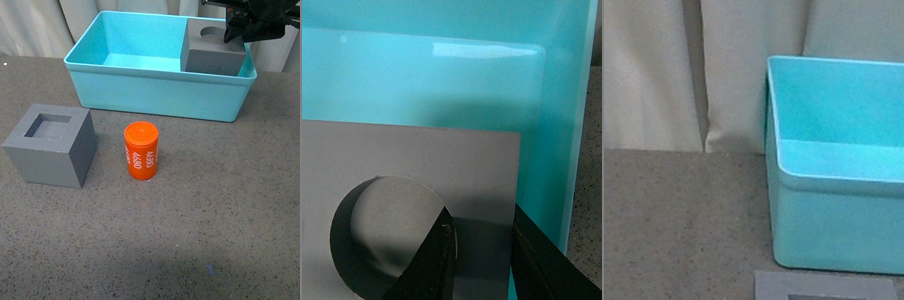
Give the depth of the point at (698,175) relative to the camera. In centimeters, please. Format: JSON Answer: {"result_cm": 63.0}
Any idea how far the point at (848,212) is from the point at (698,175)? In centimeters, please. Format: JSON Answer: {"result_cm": 21.1}
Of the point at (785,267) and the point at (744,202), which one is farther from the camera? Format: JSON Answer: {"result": "point at (744,202)"}
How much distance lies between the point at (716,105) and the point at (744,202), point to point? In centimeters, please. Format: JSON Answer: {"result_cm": 11.2}
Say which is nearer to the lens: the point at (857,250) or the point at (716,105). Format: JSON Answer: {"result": "point at (857,250)"}
